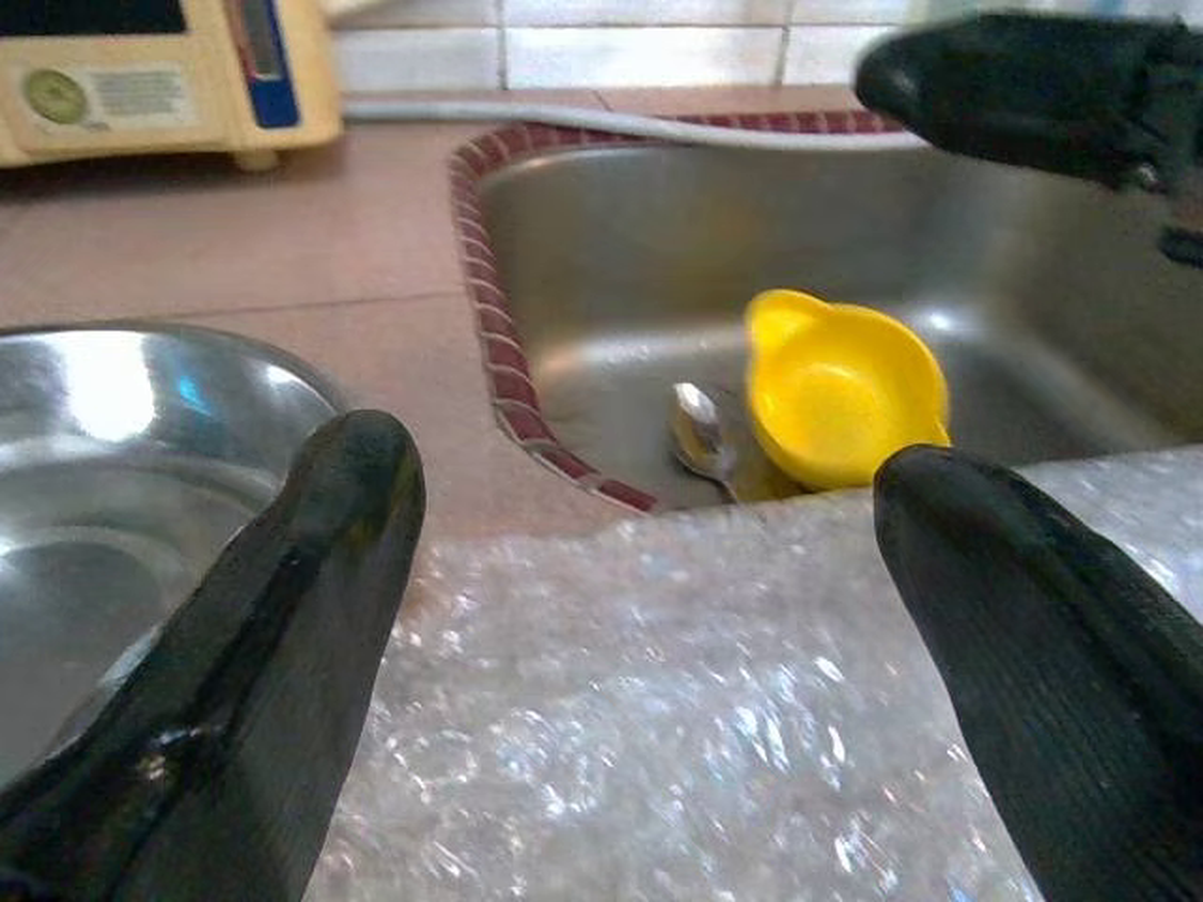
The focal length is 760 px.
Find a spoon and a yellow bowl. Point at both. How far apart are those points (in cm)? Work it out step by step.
Spoon: pixel (700, 442), depth ≈ 43.0 cm
Yellow bowl: pixel (846, 386), depth ≈ 41.2 cm
Gap in the image plane ≈ 8.3 cm
Depth gap = 43.0 − 41.2 = 1.8 cm
Total distance = √(gap in the image plane² + depth gap²) = √(8.3² + 1.8²) = 8.5 cm
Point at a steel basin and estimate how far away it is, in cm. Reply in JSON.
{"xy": [1034, 280], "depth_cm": 50.9}
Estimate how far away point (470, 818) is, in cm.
10.0
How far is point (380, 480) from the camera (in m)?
0.089
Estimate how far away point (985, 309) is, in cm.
53.2
